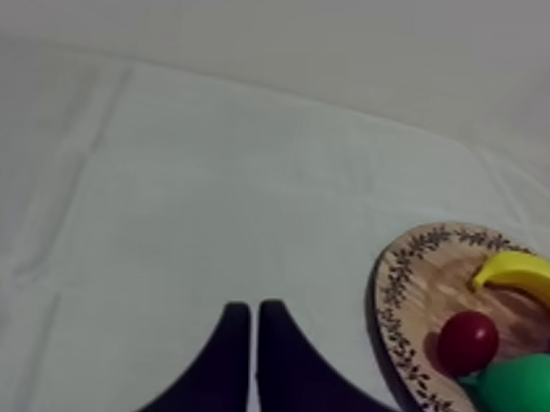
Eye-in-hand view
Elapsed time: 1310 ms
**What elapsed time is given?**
1310 ms

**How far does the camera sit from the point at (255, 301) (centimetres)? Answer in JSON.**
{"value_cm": 38.2}

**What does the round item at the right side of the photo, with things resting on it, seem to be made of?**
It seems to be made of wood.

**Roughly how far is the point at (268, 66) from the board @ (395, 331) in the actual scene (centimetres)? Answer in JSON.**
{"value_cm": 42.1}

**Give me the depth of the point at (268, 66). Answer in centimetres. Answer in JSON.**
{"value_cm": 67.2}

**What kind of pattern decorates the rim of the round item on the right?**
A dark leafy vine pattern

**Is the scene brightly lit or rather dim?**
The scene is rather dim, with muted light over the pale surface.

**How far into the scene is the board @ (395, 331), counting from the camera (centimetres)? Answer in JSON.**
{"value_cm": 38.1}

